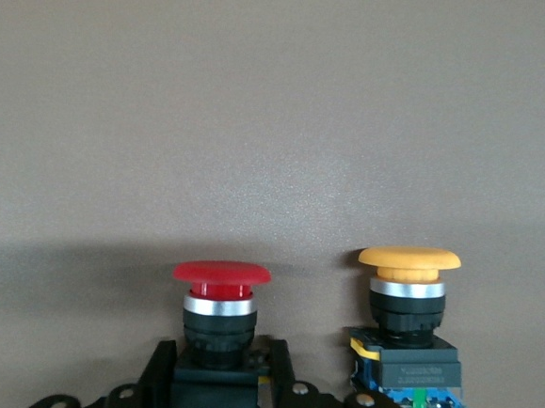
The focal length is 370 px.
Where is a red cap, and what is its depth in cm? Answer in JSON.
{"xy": [223, 273], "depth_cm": 13.5}
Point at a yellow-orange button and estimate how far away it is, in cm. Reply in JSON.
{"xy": [411, 310], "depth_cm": 14.0}
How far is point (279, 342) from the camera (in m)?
0.156
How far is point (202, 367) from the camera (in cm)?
13.5
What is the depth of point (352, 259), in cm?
16.6
